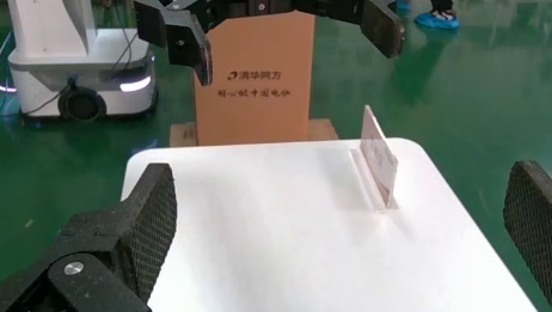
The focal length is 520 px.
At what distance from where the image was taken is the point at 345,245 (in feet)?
2.469

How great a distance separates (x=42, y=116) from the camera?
2.446 meters

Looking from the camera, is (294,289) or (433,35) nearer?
(294,289)

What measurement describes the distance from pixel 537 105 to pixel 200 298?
239.4cm

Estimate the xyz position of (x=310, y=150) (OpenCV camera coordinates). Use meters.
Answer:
(0.064, -0.011, 0.960)

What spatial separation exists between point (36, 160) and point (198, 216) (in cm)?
157.9

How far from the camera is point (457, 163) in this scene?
86.58 inches

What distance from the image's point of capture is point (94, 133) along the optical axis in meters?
2.313

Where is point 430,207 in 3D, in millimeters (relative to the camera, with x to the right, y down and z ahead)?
(245, 81, 808)

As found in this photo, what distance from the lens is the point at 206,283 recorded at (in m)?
0.708

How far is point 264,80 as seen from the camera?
1613 millimetres

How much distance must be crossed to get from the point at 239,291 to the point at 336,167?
12.03 inches

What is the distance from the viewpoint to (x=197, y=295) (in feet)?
2.274

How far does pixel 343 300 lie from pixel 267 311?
0.099 m

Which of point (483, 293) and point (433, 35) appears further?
point (433, 35)

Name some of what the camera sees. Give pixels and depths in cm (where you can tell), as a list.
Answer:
- table [280,256]: 74.1 cm
- white card stand [376,156]
- printed brown carton [255,86]: 162.1 cm

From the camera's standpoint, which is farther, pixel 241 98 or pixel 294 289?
pixel 241 98

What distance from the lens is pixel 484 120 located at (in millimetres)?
2467
